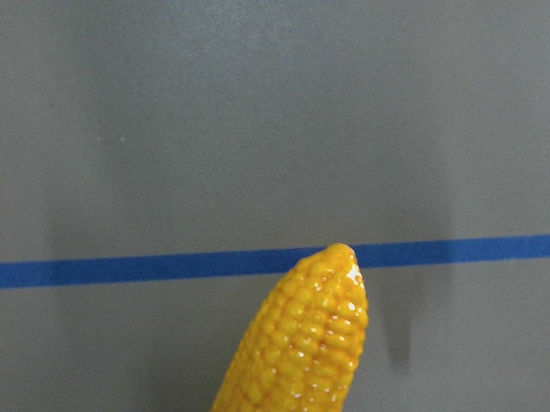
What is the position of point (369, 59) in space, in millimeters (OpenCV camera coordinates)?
(37, -57, 156)

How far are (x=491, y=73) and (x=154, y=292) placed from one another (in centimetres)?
16.2

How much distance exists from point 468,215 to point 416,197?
2.4 centimetres

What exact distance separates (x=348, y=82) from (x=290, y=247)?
0.069 metres

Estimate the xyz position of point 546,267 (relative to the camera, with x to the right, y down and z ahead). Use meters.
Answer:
(0.118, 0.027, 0.172)

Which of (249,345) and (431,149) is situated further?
(431,149)

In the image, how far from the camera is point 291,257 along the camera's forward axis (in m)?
0.159

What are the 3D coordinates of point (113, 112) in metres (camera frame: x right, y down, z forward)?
(-0.060, -0.034, 0.148)

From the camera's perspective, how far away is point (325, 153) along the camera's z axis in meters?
0.157

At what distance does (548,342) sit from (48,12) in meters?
0.244

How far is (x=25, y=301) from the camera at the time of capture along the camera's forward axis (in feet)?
0.494

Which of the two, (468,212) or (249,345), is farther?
(468,212)

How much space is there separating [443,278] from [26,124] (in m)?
0.175

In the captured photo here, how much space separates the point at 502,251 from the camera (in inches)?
6.64

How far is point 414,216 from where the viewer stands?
16.3cm

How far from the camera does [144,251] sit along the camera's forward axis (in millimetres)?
153

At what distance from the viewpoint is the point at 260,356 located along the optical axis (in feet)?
0.420

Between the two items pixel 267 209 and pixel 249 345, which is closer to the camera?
pixel 249 345

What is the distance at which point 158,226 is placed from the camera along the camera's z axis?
15.3cm

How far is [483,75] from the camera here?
0.161m

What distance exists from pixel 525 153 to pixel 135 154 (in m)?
0.159
